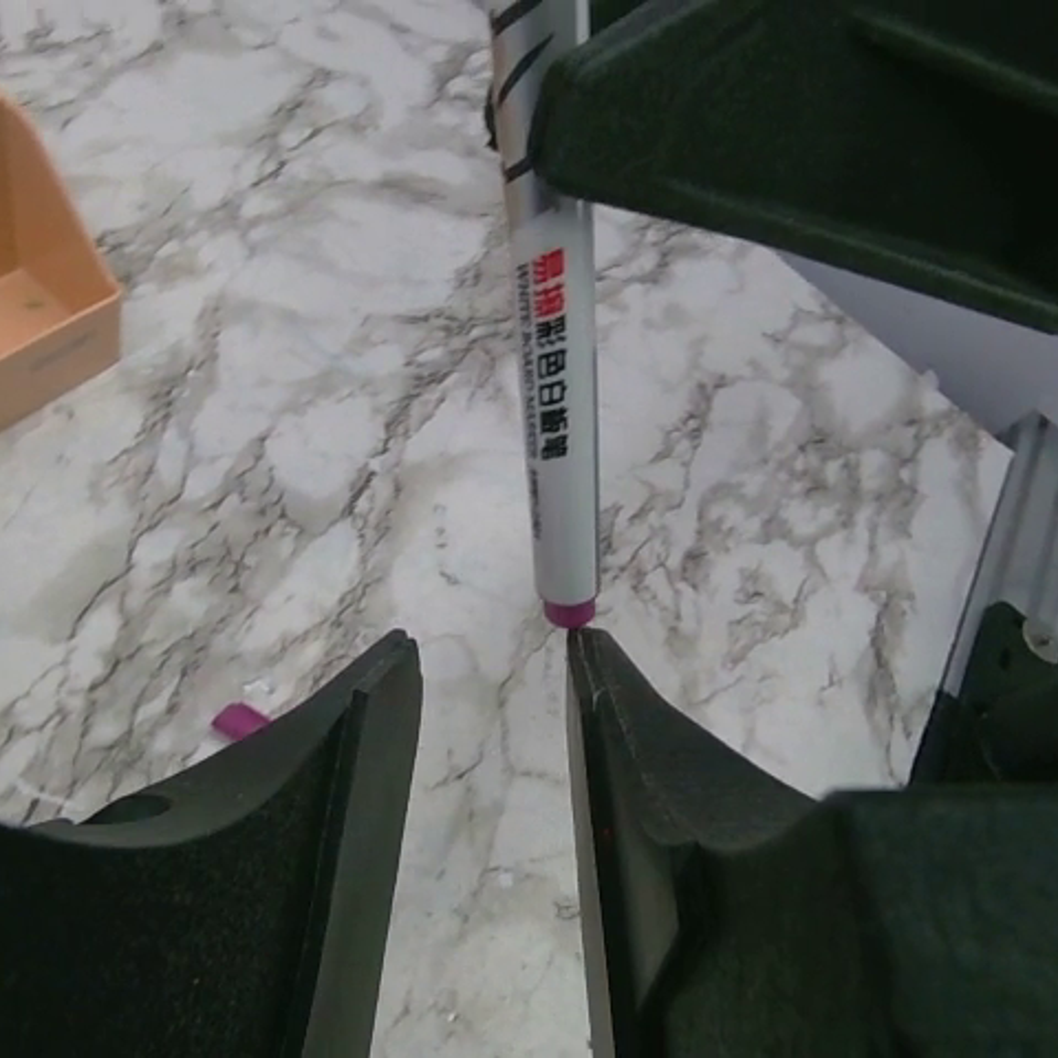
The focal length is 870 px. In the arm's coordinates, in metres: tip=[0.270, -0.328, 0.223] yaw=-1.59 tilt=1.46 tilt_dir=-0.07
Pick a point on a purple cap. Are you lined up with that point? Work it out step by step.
Purple cap: pixel (560, 616)
Where the gripper would land if lowered straight down: (490, 647)
Error right in the image ~ 0.007 m
Error up in the image ~ -0.001 m
Image right, in the arm's axes = (cos(yaw), sin(yaw)) = (cos(-1.59), sin(-1.59)) = (-0.019, -1.000)
Image up, in the arm's axes = (-sin(yaw), cos(yaw)) = (1.000, -0.019)
Move = error right * image right + error up * image up = 0.007 * (-0.019, -1.000) + (-0.001) * (1.000, -0.019) = (-0.001, -0.007) m
New position = tip + move = (0.270, -0.328) + (-0.001, -0.007) = (0.269, -0.335) m
Length of the move = sqrt((-0.001)**2 + (-0.007)**2) = 0.007 m
Lined up (within 0.02 m)? 0.007 < 0.02, so yes
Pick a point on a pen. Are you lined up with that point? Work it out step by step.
Pen: pixel (552, 225)
Where the gripper would land if lowered straight down: (490, 647)
Error right in the image ~ -0.018 m (measured parallel to the ground, though from here the point appears right of the landing spot)
Error up in the image ~ 0.017 m
Image right, in the arm's axes = (cos(yaw), sin(yaw)) = (cos(-1.59), sin(-1.59)) = (-0.019, -1.000)
Image up, in the arm's axes = (-sin(yaw), cos(yaw)) = (1.000, -0.019)
Move = error right * image right + error up * image up = -0.018 * (-0.019, -1.000) + 0.017 * (1.000, -0.019) = (0.017, 0.018) m
New position = tip + move = (0.270, -0.328) + (0.017, 0.018) = (0.287, -0.310) m
Length of the move = sqrt(0.017**2 + 0.018**2) = 0.025 m
Lined up (within 0.02 m)? 0.025 >= 0.02, so no
